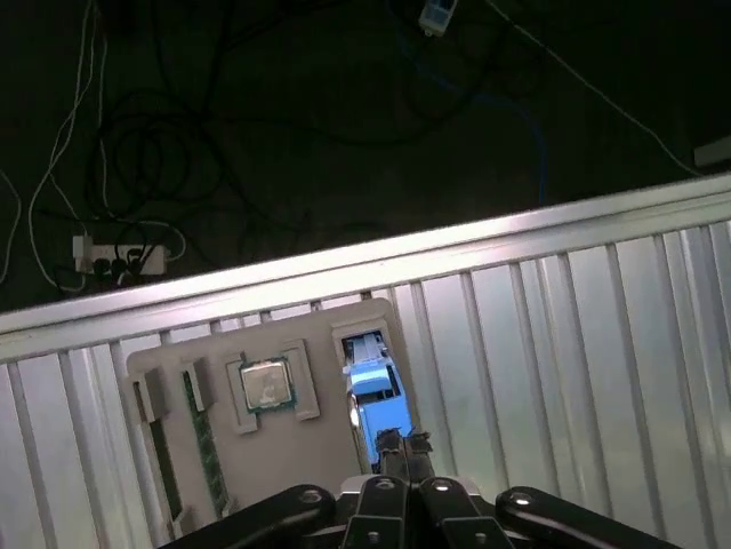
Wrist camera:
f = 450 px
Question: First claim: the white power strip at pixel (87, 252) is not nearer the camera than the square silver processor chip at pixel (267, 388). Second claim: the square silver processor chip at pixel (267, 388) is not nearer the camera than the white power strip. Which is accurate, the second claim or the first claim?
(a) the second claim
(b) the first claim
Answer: b

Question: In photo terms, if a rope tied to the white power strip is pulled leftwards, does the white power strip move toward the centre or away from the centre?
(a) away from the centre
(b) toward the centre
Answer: a

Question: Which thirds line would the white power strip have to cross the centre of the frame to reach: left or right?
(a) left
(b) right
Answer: b

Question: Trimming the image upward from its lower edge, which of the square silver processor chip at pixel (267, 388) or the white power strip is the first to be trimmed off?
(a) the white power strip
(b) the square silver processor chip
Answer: b

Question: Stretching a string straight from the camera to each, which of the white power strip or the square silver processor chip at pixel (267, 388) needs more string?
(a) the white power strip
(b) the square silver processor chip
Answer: a

